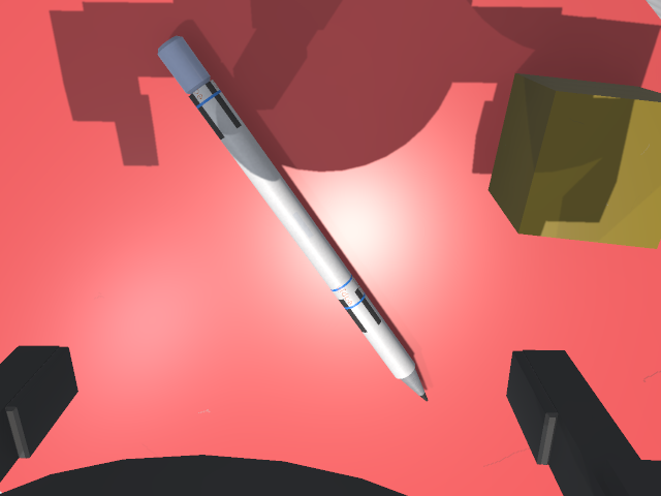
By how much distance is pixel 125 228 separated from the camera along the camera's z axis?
0.552ft

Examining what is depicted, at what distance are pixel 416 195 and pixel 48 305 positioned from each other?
0.128 m

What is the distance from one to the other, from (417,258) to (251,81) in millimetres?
72

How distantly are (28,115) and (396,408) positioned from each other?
0.494 ft

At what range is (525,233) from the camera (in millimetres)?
127

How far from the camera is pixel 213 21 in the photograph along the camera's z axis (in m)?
0.142

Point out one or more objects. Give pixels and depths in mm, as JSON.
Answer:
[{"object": "block", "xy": [580, 161], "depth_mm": 120}, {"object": "pen", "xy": [286, 207], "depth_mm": 154}]

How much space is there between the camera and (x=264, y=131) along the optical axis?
0.504 ft

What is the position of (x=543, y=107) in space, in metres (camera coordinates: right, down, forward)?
(0.047, -0.031, 0.120)

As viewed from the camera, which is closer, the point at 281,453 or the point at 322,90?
the point at 322,90

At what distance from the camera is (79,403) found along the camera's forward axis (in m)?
0.198

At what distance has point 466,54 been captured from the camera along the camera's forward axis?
0.142 metres

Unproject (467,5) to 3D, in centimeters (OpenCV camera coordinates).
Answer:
(3.5, -6.2, 13.8)

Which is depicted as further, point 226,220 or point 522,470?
point 522,470

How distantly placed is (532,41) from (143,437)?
0.187 m

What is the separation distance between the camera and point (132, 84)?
15.0 cm

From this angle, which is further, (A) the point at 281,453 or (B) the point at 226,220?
(A) the point at 281,453

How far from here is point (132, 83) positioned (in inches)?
5.90
